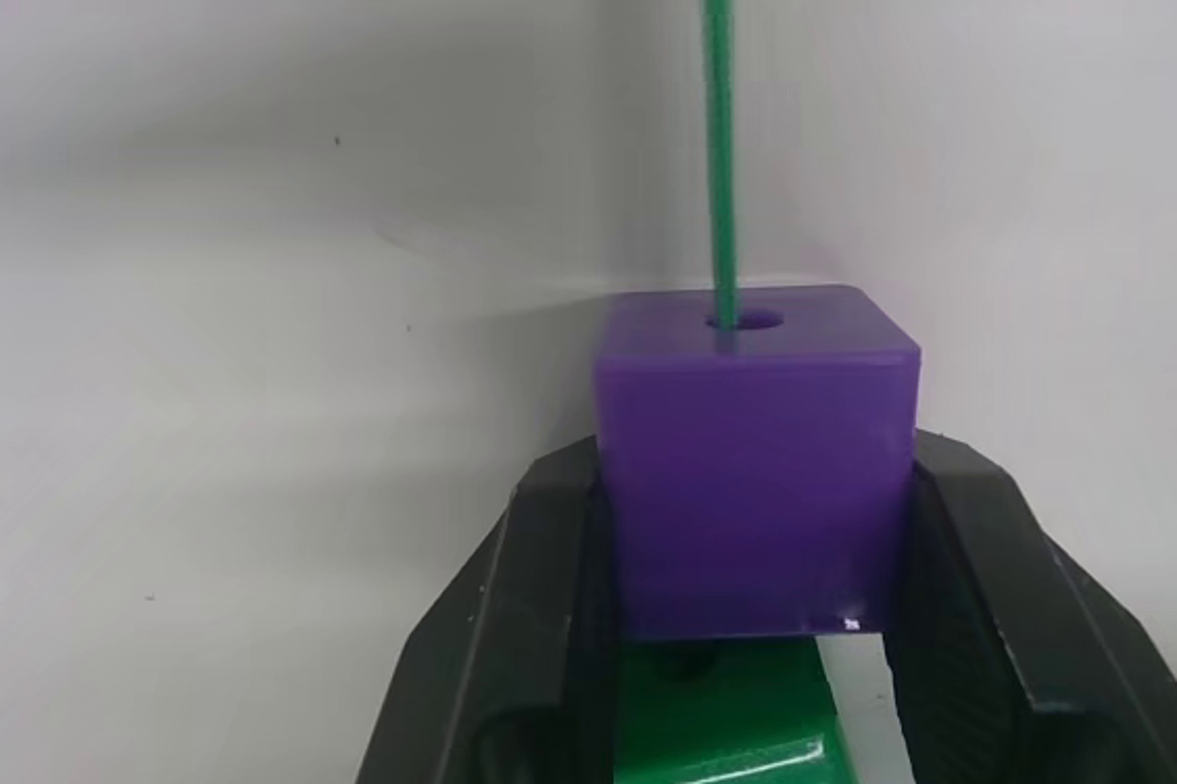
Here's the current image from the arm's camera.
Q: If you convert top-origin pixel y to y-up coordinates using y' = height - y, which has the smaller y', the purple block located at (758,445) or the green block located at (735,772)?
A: The green block.
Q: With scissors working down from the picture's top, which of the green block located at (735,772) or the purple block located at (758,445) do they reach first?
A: The purple block.
